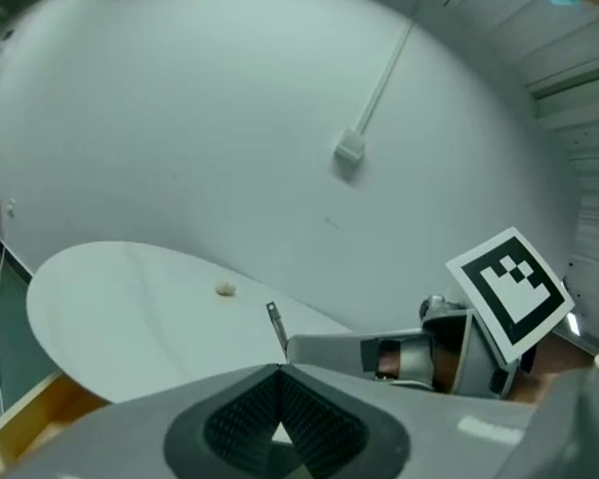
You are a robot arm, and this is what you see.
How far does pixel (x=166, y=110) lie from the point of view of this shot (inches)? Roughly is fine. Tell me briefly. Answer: Roughly 24in from the viewpoint.
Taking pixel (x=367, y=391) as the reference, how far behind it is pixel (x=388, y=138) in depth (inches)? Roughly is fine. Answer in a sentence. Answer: I'd say 25in.
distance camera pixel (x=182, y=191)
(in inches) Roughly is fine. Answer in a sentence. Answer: That's 25in.
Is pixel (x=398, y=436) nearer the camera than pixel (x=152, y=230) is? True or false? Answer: True
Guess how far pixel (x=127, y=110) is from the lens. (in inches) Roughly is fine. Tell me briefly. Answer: 23in or so.
